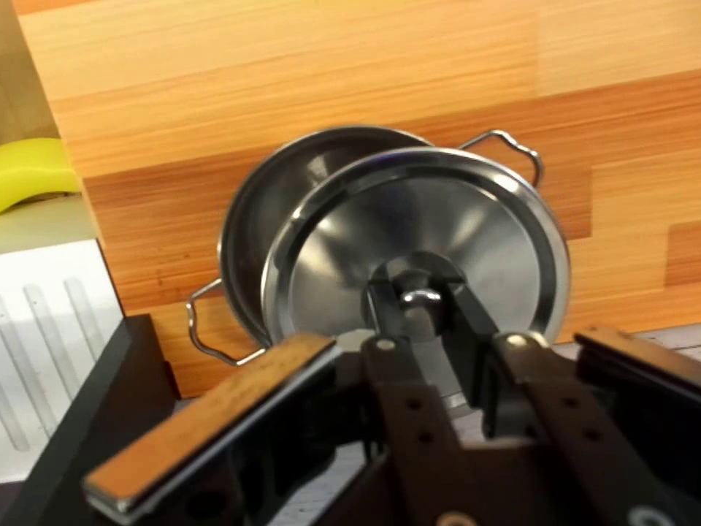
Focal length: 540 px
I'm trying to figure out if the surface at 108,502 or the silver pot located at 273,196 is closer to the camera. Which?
surface at 108,502

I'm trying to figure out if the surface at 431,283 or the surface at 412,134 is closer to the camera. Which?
surface at 431,283

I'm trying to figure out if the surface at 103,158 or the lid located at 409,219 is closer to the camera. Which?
lid located at 409,219

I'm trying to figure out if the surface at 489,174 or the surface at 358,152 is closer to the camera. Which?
surface at 489,174

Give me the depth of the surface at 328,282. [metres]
0.183

